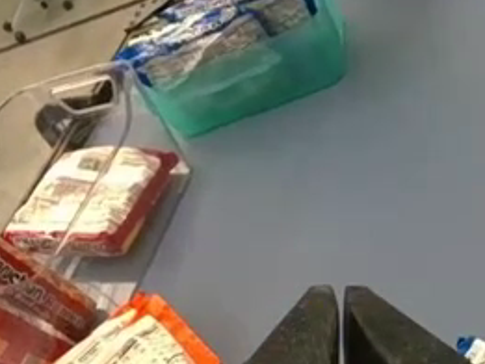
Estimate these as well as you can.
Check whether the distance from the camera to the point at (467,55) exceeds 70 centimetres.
No
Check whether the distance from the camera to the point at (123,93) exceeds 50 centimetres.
Yes
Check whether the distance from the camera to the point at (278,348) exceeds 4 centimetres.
Yes
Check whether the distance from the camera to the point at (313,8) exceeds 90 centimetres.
No
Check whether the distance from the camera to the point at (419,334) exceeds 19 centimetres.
No
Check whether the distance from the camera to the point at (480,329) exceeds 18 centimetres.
Yes
